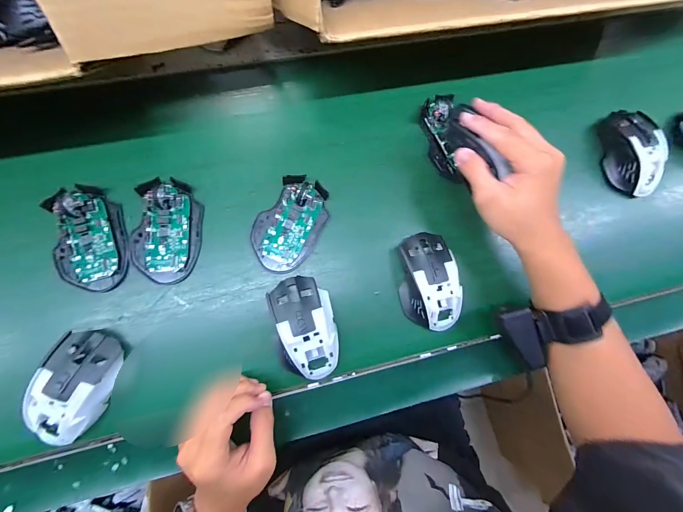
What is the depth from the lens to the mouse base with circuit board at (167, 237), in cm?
34.1
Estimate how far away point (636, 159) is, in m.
0.396
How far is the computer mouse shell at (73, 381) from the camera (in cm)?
31.0
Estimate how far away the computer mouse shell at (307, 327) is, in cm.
34.1
